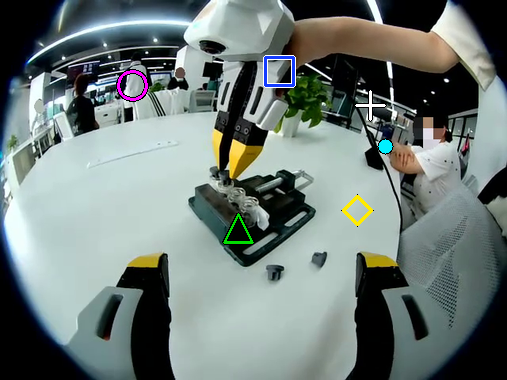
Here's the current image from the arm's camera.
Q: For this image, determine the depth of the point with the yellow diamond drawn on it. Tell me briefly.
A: The depth is 28.8 centimeters.
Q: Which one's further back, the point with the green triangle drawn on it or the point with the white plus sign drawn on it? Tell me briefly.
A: The point with the white plus sign drawn on it, it's more distant.
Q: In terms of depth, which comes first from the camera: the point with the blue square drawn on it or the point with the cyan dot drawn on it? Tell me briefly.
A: Looks like the point with the blue square drawn on it.
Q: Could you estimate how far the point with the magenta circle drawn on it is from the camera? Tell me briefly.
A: Roughly 137.4 centimeters from the viewpoint.
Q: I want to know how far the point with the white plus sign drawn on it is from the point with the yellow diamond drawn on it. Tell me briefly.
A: I get 639.7 centimeters.
